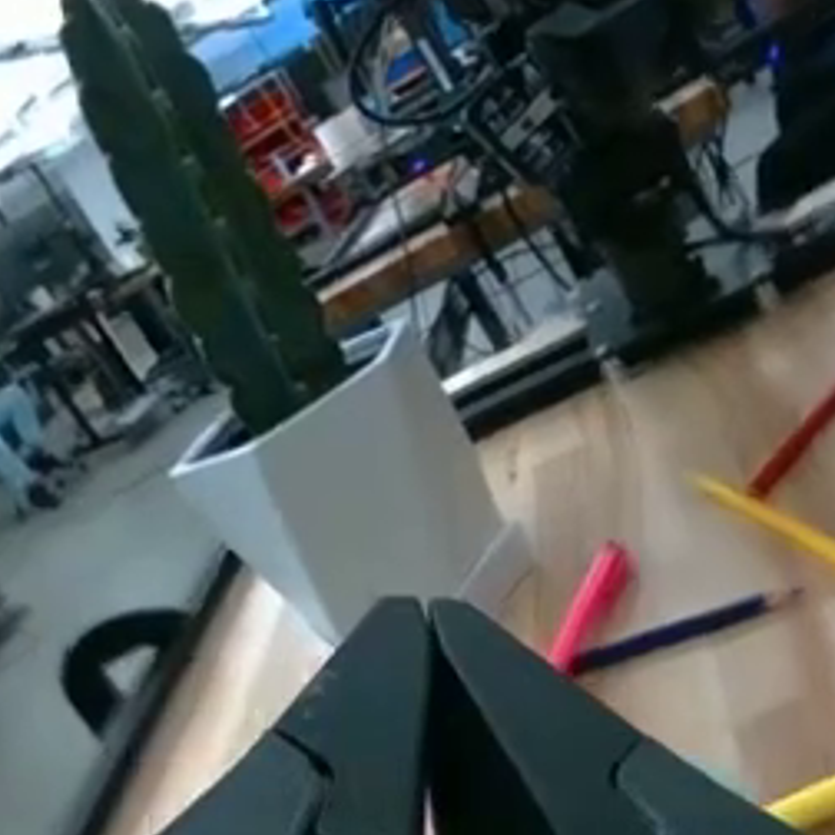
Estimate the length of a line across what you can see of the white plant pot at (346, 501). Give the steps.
Physical size ≈ 13.0 cm
Edge pixels: (250, 566), (472, 447)
Size in pixels = sqrt((472 - 250)^2 + (566 - 447)^2) = 252 px
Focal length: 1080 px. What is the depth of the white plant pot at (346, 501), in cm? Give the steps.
Distance from the camera = focal length * physical size / size in pixels = 1080 * 13.0 / 252 = 55.7 cm
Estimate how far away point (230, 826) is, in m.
0.06
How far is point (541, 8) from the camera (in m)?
0.64
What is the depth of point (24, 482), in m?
5.59
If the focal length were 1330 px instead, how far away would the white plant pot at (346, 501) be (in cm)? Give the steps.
Distance from the camera = focal length * physical size / size in pixels = 1330 * 13.0 / 252 = 68.6 cm
